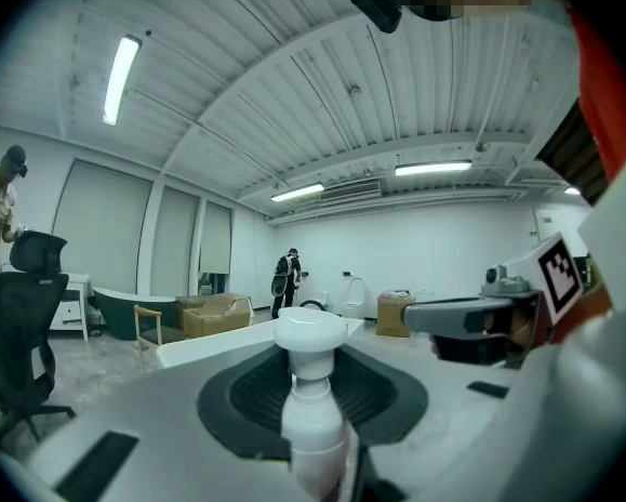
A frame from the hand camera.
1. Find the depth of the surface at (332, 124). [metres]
1.847 m
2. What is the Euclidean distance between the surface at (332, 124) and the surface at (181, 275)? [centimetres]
362.9 cm
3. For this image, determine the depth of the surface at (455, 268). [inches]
107.2 in
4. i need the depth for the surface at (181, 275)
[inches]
103.6 in
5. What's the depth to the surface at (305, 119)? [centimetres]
176.2 cm
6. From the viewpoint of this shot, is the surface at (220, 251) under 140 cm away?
no
